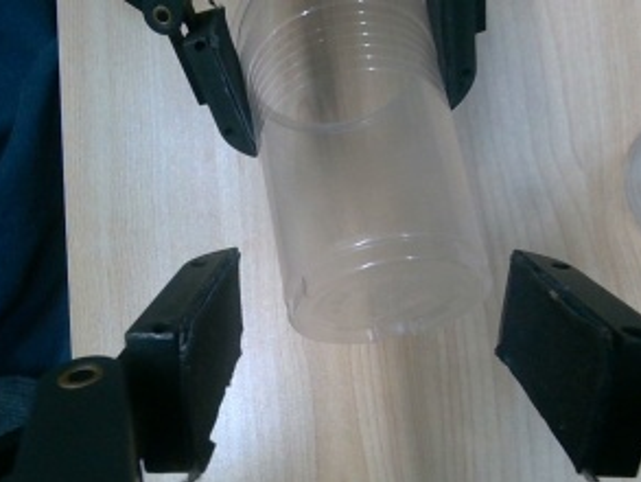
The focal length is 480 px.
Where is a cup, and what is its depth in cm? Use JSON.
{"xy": [366, 178], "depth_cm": 10.7}
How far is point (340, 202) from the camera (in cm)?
10.7
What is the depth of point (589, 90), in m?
0.23
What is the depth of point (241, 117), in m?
0.14
